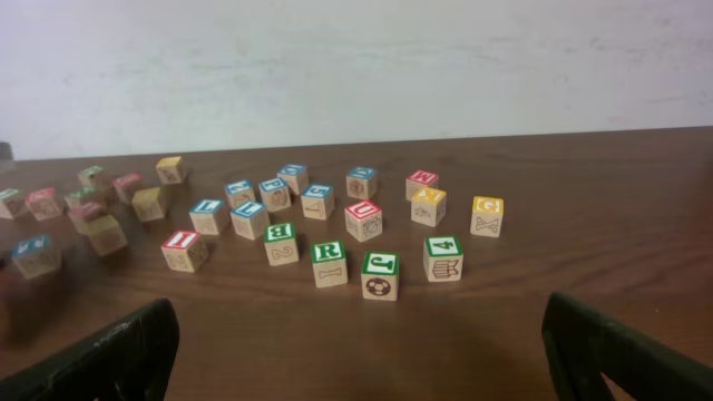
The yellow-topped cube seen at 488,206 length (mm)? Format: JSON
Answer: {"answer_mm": 40}
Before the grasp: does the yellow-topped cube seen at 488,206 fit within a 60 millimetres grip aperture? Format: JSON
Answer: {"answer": true}
